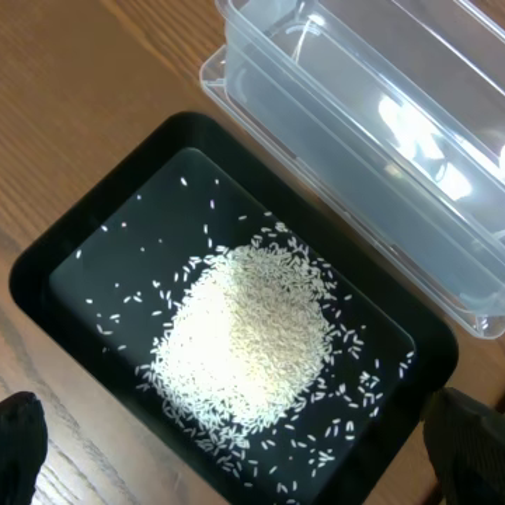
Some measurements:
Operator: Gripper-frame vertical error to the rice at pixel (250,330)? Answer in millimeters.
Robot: Down: 130 millimeters.
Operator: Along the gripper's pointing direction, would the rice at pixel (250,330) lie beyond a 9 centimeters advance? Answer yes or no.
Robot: Yes.
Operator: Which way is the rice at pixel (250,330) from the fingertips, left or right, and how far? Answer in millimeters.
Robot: Right: 13 millimeters.
